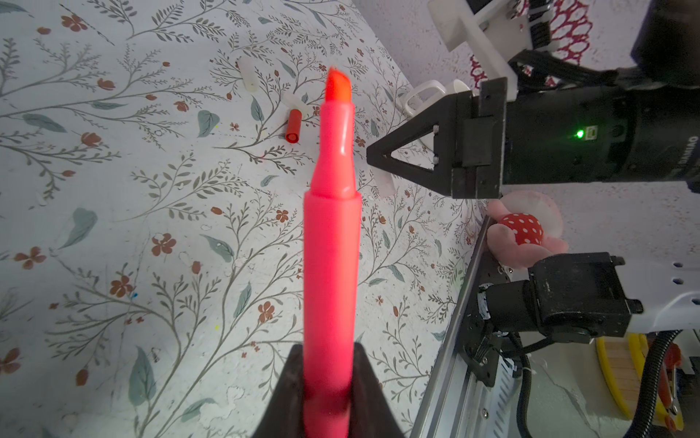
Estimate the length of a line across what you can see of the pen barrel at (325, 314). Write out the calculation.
Actual size ≈ 1.4 cm
Opposite edges: (304, 314), (355, 315)
Size in the image = √((355 − 304)² + (315 − 314)²) = 51 px
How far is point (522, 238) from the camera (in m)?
0.417
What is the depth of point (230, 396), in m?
0.181
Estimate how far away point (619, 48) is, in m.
0.382
